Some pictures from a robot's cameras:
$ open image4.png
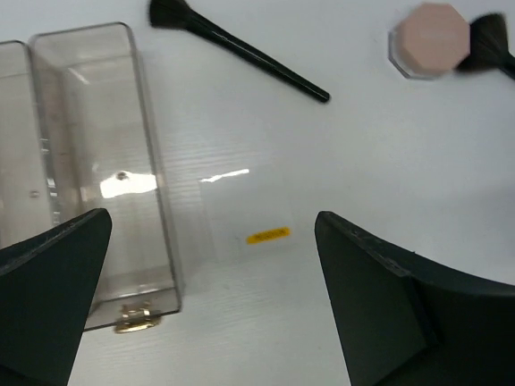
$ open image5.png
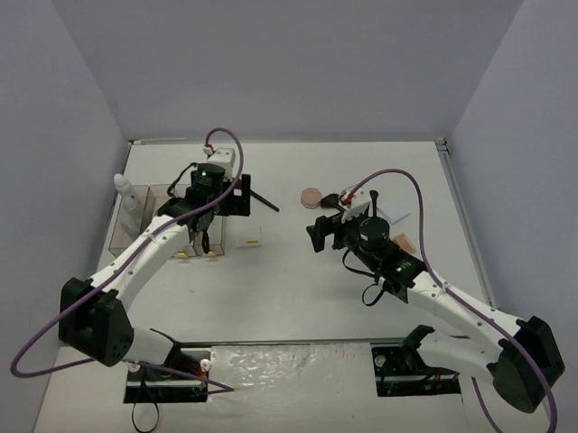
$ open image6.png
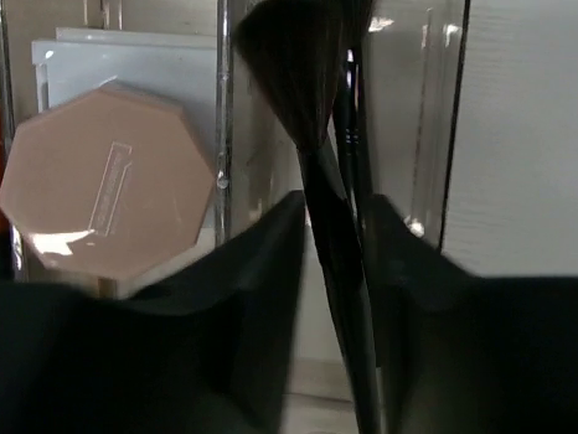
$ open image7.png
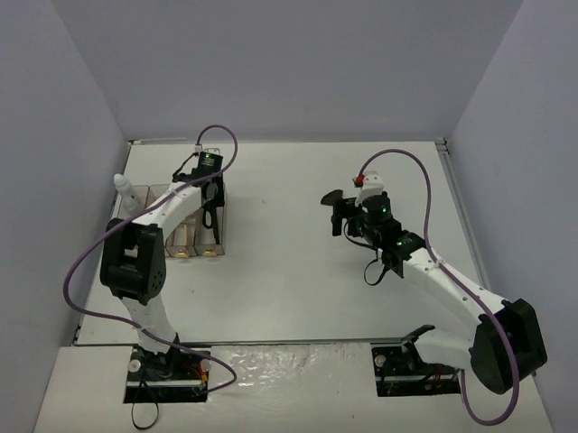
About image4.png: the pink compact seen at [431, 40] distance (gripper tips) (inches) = 11.4
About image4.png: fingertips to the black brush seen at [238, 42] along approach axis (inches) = 8.5
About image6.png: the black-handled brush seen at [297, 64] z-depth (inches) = 5.7
